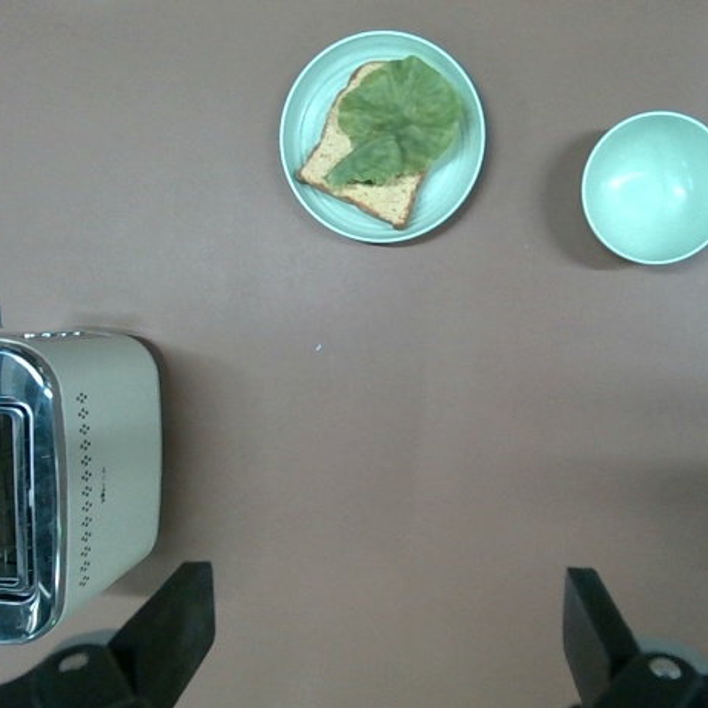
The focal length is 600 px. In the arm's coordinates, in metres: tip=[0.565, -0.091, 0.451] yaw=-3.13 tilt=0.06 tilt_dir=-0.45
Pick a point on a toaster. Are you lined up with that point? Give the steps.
Toaster: pixel (45, 418)
Going straight down, the gripper lands at: (442, 408)
Error right in the picture: about -0.300 m
Error up in the picture: about 0.018 m
Picture right, in the arm's axes = (cos(yaw), sin(yaw)) = (cos(-3.13), sin(-3.13)) = (-1.000, -0.012)
Picture up, in the arm's axes = (-sin(yaw), cos(yaw)) = (0.012, -1.000)
Move = error right * picture right + error up * picture up = -0.300 * (-1.000, -0.012) + 0.018 * (0.012, -1.000) = (0.300, -0.014) m
Target = tip + move = (0.565, -0.091) + (0.300, -0.014) = (0.865, -0.105) m
Distance to move = sqrt(0.300^2 + (-0.014)^2) = 0.300 m
Lined up (within 0.02 m)? 0.300 >= 0.02, so no
